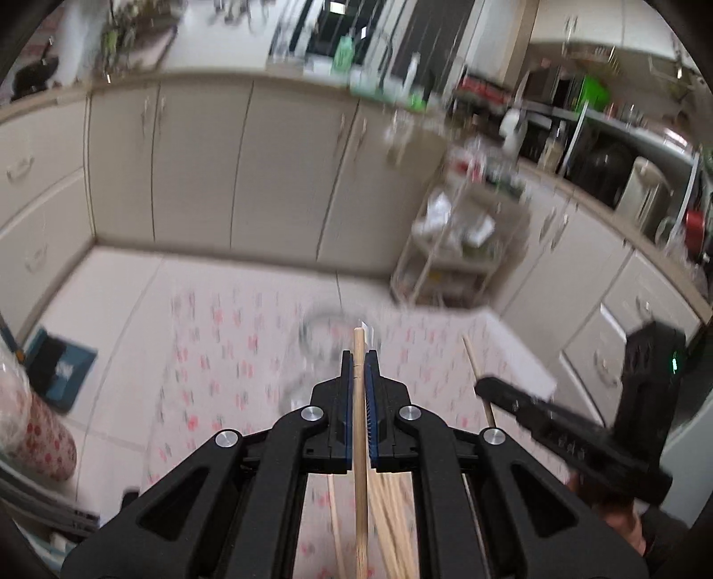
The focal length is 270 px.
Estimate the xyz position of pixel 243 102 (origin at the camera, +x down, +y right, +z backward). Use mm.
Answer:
(-643, -380, -720)

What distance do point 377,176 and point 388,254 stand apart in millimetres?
366

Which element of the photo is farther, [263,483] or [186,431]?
[186,431]

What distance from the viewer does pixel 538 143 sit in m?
1.031

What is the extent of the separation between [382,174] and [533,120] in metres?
0.950

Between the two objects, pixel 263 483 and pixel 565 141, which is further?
pixel 565 141

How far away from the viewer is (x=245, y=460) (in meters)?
0.062

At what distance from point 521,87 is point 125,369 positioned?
2.396 m

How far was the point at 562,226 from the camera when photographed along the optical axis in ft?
2.585

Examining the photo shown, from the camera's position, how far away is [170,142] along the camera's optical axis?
2.406ft

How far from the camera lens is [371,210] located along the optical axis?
1.067 m

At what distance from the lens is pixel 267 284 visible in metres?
1.086

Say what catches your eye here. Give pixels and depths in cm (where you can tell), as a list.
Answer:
- jar (321,352): 35.2 cm
- pale wooden chopstick (359,446)

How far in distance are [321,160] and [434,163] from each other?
15.81 inches

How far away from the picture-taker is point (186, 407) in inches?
9.00

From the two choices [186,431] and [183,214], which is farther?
[183,214]

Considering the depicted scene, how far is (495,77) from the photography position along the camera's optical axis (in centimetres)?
112.3

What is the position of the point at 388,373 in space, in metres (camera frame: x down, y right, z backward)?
(0.111, 0.046, -0.358)
